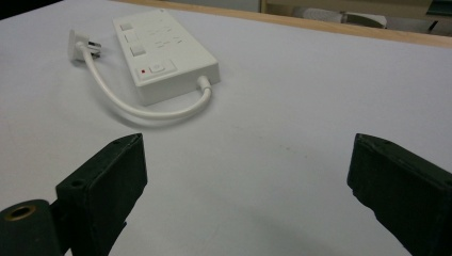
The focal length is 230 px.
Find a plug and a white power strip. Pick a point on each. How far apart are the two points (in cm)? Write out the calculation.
Plug: at (77, 37), depth ~ 28.8 cm
White power strip: at (168, 59), depth ~ 24.7 cm
Difference across the image ~ 13.1 cm
Depth difference = 28.8 - 24.7 = 4.1 cm
Total distance = sqrt(difference across the image**2 + depth difference**2) = sqrt(13.1**2 + 4.1**2) = 13.7 cm
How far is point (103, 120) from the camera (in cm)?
22.0
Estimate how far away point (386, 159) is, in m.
0.076
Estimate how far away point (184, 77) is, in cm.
23.2
